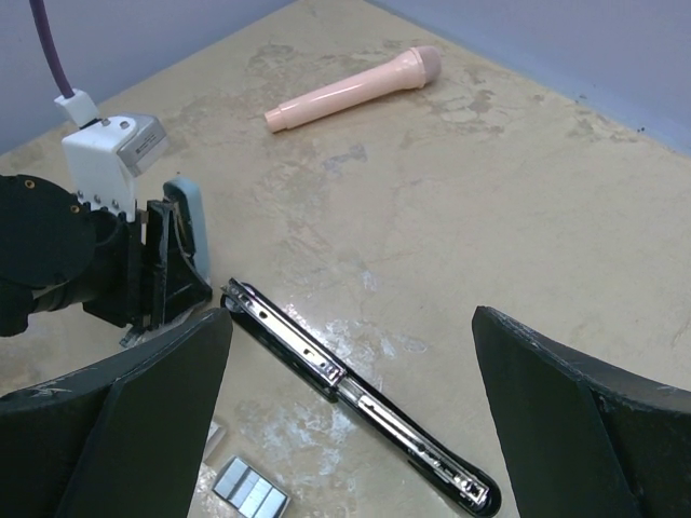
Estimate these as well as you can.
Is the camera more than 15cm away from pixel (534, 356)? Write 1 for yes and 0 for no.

0

